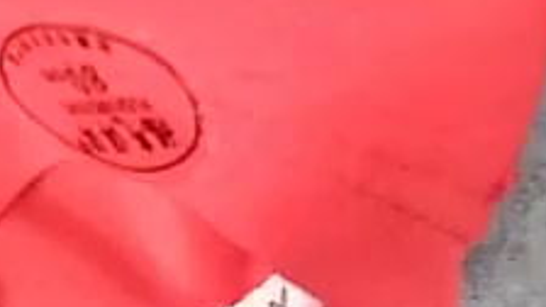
- Can you estimate how long the round label is?
- Approximately 2.8 centimeters
- Depth to the round label, please.
- Approximately 14.2 centimeters
